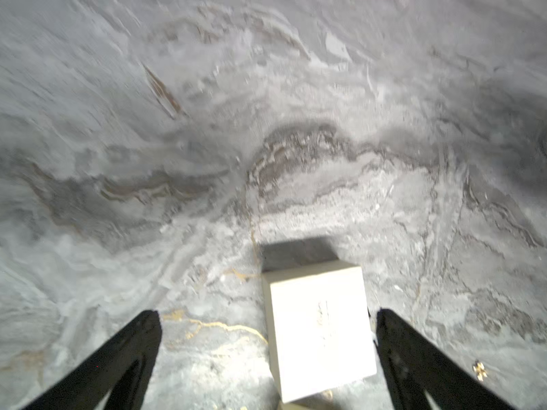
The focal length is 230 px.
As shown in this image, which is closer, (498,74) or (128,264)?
(128,264)

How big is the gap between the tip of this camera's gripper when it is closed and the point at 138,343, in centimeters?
4.8

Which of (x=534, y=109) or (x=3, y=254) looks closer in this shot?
(x=3, y=254)

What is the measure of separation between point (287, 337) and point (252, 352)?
51 mm

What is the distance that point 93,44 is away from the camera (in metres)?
0.190

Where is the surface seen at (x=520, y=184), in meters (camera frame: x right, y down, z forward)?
(0.311, -0.024, 0.294)

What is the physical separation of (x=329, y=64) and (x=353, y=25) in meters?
0.063

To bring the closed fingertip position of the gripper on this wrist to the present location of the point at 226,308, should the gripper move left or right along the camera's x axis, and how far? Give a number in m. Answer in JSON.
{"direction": "left", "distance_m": 0.039}

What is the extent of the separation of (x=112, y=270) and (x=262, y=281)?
122 mm

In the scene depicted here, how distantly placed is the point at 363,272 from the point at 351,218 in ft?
0.168

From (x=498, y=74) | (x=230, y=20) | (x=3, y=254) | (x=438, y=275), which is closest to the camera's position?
(x=3, y=254)

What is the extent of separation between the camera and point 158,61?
202 mm

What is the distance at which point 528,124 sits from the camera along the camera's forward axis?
310 millimetres

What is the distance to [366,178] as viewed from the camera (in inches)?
9.51

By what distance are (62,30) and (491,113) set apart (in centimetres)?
47.6

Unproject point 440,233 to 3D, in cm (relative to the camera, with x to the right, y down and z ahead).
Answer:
(18.4, 2.9, 25.7)

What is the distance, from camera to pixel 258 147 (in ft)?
0.713

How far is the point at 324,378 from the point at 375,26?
0.342 metres

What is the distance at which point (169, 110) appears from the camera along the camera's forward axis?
201 millimetres

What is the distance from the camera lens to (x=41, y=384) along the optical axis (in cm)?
16.8

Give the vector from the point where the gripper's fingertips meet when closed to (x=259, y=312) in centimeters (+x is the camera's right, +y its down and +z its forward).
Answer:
(-1.0, 4.3, 10.9)

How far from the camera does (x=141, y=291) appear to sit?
18.6 cm

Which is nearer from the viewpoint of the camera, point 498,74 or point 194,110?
point 194,110

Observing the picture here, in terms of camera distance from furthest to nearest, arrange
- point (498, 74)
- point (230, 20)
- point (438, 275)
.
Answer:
point (498, 74), point (438, 275), point (230, 20)

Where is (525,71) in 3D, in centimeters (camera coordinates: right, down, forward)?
(35.4, -17.6, 32.1)

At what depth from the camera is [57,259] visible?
0.175 meters

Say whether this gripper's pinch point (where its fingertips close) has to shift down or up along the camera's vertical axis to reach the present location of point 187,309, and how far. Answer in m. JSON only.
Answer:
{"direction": "down", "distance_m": 0.035}
